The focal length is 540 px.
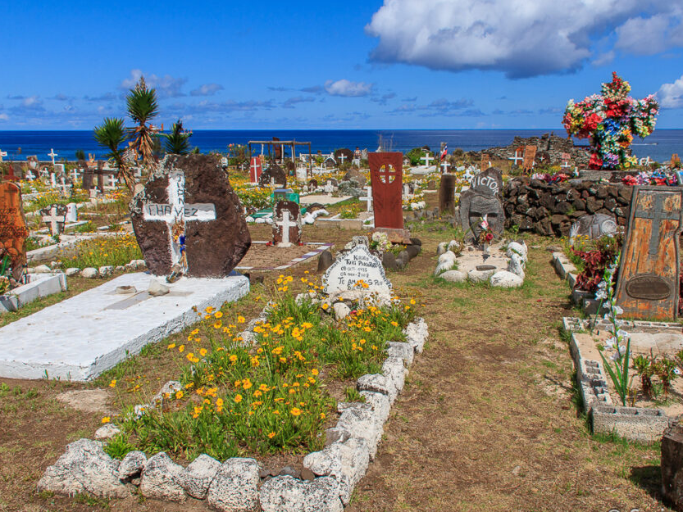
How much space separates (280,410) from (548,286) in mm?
6305

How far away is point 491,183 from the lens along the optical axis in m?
12.2

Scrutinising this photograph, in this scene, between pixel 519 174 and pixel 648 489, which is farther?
pixel 519 174

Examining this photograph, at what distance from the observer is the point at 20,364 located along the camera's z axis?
566cm

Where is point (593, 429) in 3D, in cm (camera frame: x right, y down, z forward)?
(206, 142, 433)

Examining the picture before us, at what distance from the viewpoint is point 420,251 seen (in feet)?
39.6

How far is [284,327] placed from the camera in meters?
6.03

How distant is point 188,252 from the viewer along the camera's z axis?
8622mm

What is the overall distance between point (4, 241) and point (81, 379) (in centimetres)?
450

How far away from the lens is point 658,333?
19.5 ft

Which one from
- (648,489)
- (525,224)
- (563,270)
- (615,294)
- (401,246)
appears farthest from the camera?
(525,224)

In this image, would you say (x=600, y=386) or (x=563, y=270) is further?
(x=563, y=270)

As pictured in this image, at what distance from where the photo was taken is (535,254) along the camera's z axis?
11.7 meters

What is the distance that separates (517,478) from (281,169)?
22927 mm

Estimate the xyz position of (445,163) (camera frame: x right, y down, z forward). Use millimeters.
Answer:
(6320, -5619, 32491)

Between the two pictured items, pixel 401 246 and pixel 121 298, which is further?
pixel 401 246

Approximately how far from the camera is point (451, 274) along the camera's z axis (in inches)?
365

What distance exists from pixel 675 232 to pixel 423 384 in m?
3.81

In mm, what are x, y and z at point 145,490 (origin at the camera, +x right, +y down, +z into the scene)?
(-1288, 1546, 3651)

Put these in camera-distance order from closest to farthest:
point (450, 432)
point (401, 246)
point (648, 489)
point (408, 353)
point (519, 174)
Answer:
point (648, 489)
point (450, 432)
point (408, 353)
point (401, 246)
point (519, 174)

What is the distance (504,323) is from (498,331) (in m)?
0.32

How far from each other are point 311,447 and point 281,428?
253mm

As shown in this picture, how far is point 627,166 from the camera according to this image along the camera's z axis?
1385cm
